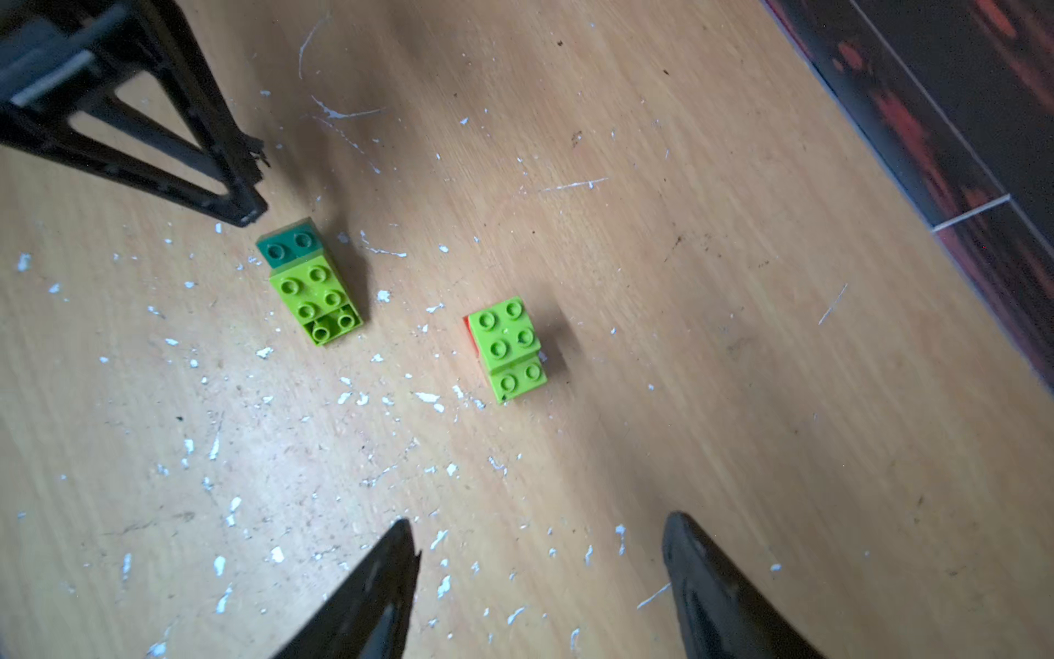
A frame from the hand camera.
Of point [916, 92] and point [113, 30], point [916, 92] is lower.
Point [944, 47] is 7cm above the table.
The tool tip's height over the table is 15cm.
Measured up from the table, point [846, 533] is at 0cm.
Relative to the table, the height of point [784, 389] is 0cm.
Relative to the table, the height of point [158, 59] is 13cm.
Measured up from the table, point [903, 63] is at 4cm.
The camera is 26cm above the table.
